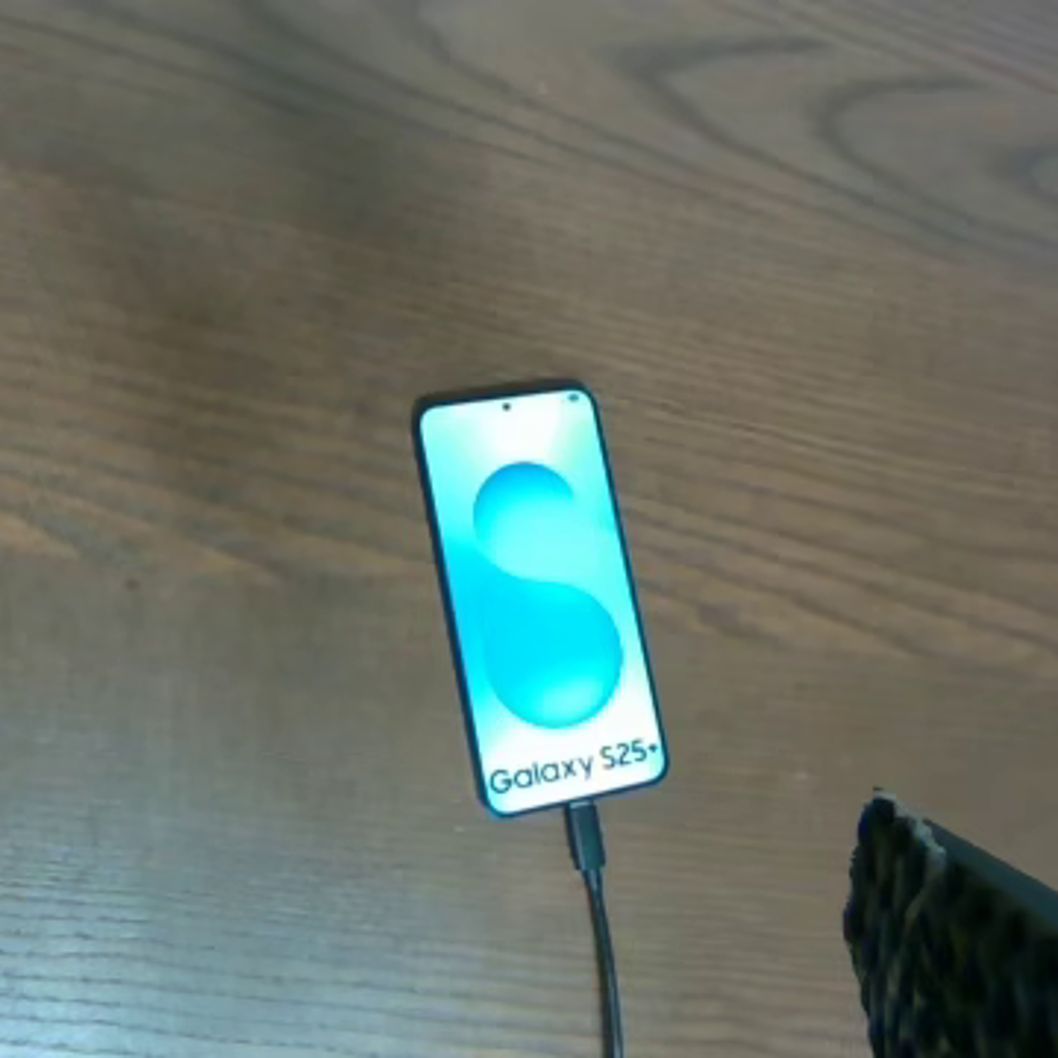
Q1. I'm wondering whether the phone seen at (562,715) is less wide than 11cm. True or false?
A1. true

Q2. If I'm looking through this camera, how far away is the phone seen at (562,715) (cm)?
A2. Roughly 35.8cm.

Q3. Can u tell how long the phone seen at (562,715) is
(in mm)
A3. My estimate is 162mm.

